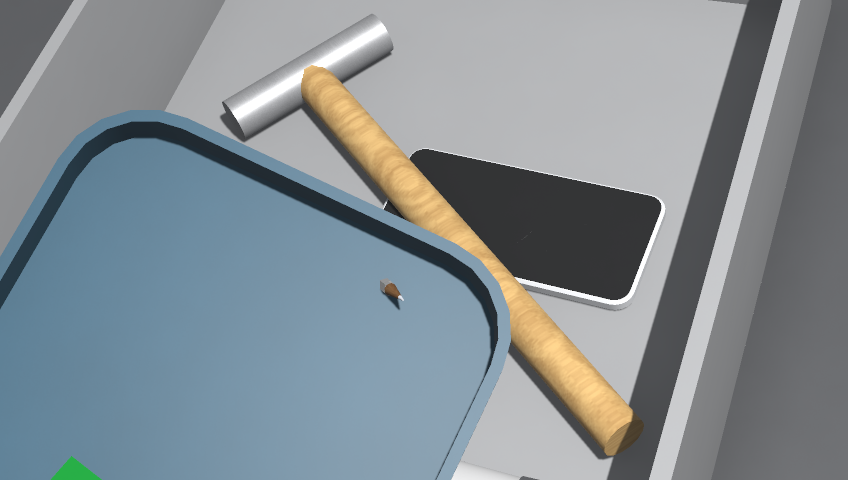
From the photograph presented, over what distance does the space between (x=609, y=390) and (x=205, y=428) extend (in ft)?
0.666

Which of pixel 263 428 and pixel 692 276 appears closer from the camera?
pixel 263 428

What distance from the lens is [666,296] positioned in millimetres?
799

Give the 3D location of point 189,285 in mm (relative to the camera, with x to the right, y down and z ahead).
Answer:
(-113, 22, 714)

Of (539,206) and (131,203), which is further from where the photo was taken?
(539,206)

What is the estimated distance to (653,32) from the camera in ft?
2.996

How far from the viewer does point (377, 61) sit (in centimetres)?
94.0

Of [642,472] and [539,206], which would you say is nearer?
[642,472]

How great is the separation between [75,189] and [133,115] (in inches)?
1.88

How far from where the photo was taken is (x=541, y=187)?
84.7 centimetres

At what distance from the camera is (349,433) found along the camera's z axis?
0.697 meters

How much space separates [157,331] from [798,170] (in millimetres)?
373

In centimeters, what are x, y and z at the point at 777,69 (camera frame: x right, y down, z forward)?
(17.4, -8.4, 72.6)

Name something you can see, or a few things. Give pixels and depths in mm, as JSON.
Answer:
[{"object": "phone", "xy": [551, 226], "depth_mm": 830}]

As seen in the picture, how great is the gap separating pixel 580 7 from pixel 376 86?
13.9 centimetres

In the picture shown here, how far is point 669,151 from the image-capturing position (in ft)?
2.810

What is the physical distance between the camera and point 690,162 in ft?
2.786

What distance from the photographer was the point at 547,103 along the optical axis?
2.935 feet
